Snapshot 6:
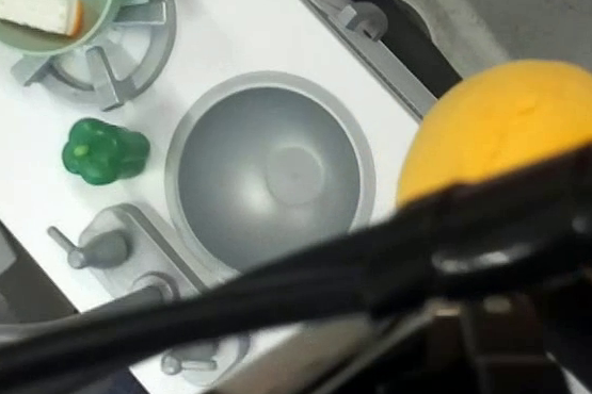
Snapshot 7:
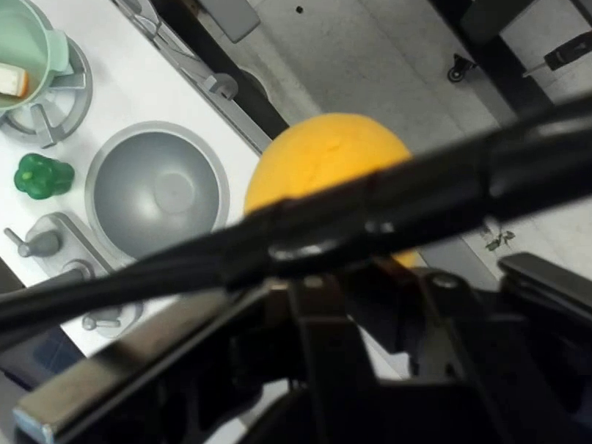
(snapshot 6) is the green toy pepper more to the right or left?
Left.

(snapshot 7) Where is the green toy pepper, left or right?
Left.

